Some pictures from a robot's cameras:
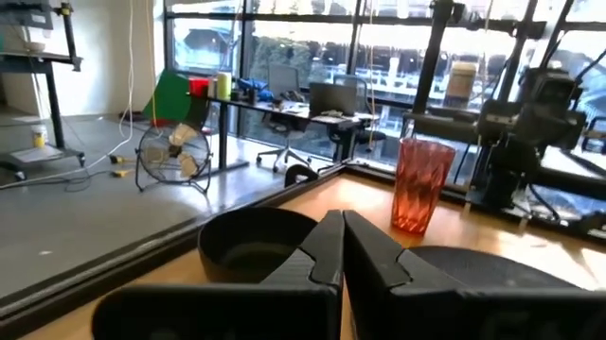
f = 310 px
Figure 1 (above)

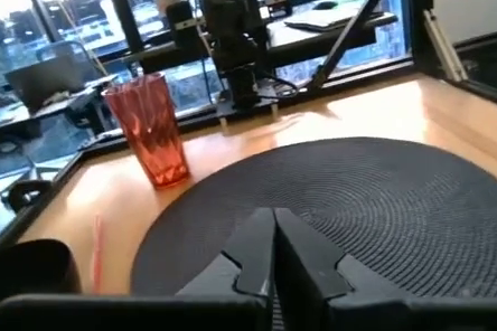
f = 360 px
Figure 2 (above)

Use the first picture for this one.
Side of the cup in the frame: right.
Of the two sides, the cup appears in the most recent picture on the left.
